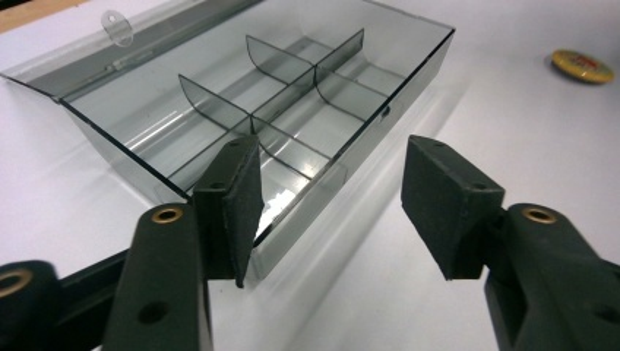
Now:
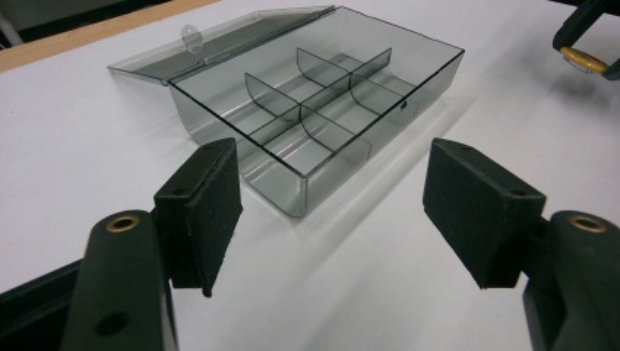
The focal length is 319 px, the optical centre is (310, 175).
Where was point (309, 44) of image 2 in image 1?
[262, 28]
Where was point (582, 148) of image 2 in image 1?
[599, 141]
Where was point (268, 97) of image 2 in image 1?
[212, 104]
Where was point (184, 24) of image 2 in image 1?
[105, 9]
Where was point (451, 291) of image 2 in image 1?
out of view
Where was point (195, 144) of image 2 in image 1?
[118, 176]
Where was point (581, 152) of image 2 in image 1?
[598, 147]
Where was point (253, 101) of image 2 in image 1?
[195, 110]
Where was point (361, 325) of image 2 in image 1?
out of view
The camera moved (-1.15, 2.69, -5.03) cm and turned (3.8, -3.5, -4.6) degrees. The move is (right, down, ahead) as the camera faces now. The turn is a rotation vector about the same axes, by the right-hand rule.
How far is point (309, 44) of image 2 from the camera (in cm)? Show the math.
Same point in image 1: (262, 28)
Lens distortion: small
Corrected for the turn = (262, 28) rotated by (-3.8, 3.5, 4.6) degrees = (293, 51)
Shift in x = 293 - 309 = -16 px
Pixels from centre = 293 - 310 = -17 px
Depth = (focal length * move right - pixels from centre * move ahead) / shift = (319 * (-1.15) - (-17) * (-5.03)) / (-16) = (-366.85 - 85.51) / (-16) = -452.36 / (-16) = 28.3 cm
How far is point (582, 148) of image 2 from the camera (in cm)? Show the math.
Same point in image 1: (599, 141)
Lens distortion: small
Corrected for the turn = (599, 141) rotated by (-3.8, 3.5, 4.6) degrees = (637, 186)
Shift in x = 637 - 582 = 55 px
Pixels from centre = 637 - 310 = 327 px
Depth = (focal length * move right - pixels from centre * move ahead) / shift = (319 * (-1.15) - 327 * (-5.03)) / 55 = (-366.85 - (-1644.81)) / 55 = 1277.96 / 55 = 23.2 cm
